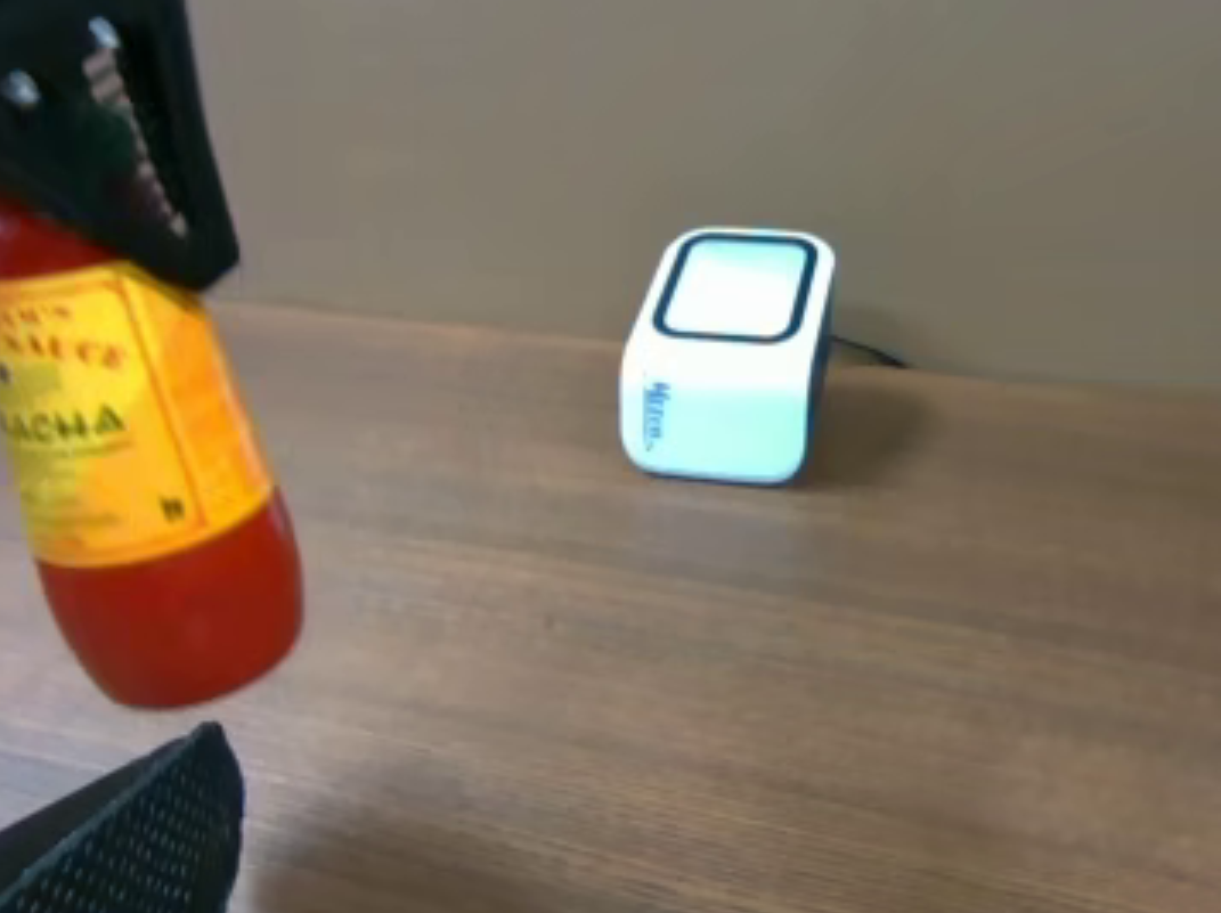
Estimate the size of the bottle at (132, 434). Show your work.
True span ≈ 11.8 cm
Endpoints: (75, 234), (207, 697)
Span in the image = sqrt((207 - 75)^2 + (697 - 234)^2) = 481 px
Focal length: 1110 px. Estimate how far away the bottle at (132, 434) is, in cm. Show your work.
Distance from the camera = focal length * true span / span in the image = 1110 * 11.8 / 481 = 27.2 cm
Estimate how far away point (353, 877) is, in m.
0.319
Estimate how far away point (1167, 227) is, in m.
0.575
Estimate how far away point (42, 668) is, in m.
0.406
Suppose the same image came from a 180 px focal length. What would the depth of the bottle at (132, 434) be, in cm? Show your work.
Distance from the camera = focal length * true span / span in the image = 180 * 11.8 / 481 = 4.4 cm
